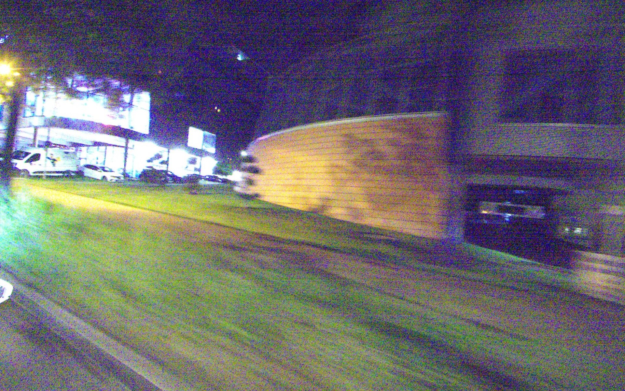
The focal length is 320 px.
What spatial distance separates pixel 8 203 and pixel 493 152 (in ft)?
57.4

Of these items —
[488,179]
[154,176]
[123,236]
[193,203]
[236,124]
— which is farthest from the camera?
[236,124]

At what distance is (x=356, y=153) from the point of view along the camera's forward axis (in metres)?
14.5

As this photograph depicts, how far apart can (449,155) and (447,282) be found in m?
3.01

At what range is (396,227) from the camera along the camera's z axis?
1263 cm

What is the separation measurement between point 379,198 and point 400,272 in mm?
6668

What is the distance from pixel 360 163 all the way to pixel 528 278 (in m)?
8.19

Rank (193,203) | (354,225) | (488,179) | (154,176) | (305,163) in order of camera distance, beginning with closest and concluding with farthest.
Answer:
(354,225), (193,203), (305,163), (154,176), (488,179)

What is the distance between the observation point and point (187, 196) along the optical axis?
667 inches

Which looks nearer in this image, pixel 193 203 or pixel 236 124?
pixel 193 203

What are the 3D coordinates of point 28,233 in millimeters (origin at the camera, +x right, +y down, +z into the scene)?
(-5245, 523, 5902)

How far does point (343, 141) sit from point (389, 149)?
2343mm

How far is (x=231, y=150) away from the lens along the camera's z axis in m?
53.7

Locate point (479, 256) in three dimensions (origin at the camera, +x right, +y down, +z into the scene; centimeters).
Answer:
(487, 147, 942)

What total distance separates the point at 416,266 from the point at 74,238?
7268mm

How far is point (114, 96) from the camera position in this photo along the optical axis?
38.3ft

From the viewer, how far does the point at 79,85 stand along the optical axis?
1035cm

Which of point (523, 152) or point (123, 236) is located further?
point (523, 152)

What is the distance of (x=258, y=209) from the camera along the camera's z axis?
45.8 ft

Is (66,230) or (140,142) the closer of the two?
(66,230)

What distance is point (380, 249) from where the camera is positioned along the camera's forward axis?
904 cm

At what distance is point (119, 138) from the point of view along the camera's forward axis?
40.9 metres

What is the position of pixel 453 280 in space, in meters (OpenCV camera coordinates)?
(2.94, 1.54, 6.74)
